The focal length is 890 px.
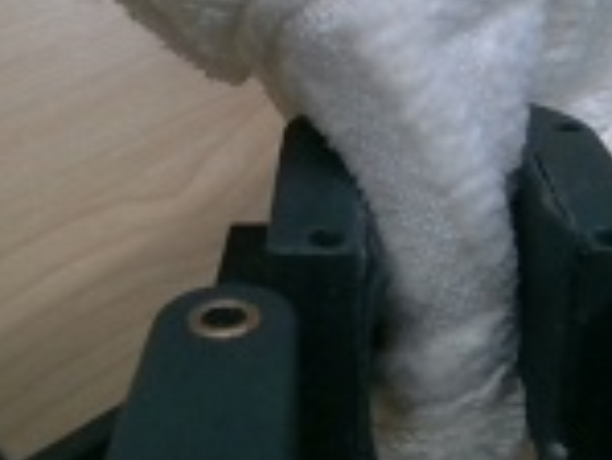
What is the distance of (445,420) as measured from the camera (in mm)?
92

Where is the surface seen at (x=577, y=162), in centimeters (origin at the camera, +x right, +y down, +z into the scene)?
(2.7, -0.7, 8.8)

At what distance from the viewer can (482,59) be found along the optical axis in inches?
3.50

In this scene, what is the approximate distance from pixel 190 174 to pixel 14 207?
0.06 meters

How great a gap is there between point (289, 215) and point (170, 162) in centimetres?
22.8

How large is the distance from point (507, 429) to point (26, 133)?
246 millimetres

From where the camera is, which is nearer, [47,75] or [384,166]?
[384,166]

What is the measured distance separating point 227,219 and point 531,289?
209 millimetres

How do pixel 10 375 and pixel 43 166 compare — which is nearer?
pixel 10 375

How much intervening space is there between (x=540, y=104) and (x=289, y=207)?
0.04m

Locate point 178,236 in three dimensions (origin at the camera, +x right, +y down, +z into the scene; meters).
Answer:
(-0.040, 0.001, 0.286)

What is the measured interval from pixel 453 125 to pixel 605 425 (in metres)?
0.03

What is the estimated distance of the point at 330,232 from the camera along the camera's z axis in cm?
8.0

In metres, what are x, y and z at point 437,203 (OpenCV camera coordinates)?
(0.013, -0.003, 0.088)

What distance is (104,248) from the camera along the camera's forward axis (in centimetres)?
28.0

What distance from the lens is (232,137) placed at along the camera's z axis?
1.030 feet

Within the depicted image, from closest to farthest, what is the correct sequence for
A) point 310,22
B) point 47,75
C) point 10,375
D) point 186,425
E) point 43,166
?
point 186,425 < point 310,22 < point 10,375 < point 43,166 < point 47,75

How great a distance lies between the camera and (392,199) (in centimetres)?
8.9

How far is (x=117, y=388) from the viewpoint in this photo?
253 mm

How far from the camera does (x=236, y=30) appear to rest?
0.09 m

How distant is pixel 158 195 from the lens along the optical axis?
0.29 m

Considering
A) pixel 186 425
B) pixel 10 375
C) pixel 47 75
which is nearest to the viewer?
pixel 186 425
